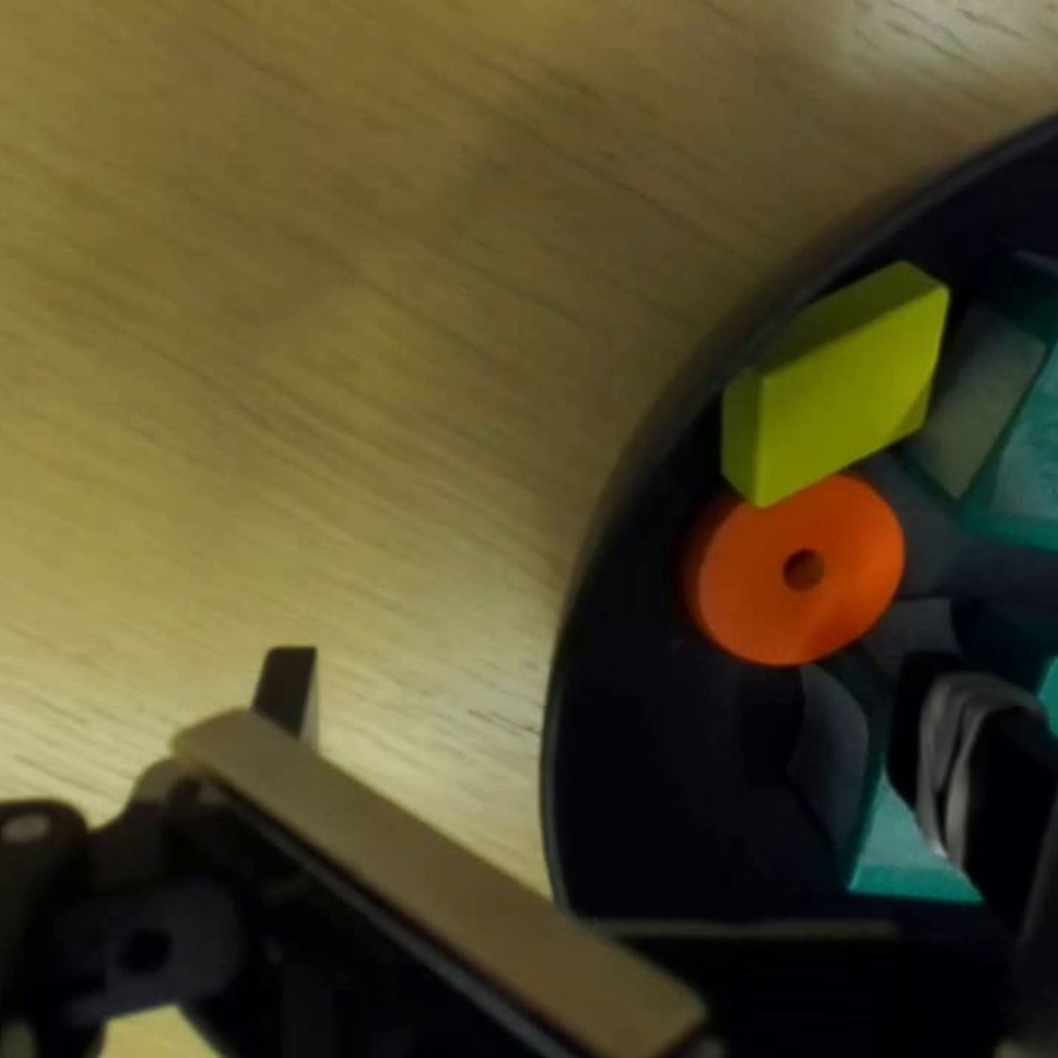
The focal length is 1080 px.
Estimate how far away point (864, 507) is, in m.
0.176
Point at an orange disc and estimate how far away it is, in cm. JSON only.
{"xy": [795, 563], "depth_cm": 18.5}
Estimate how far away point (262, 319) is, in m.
0.181
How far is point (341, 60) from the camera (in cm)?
16.5
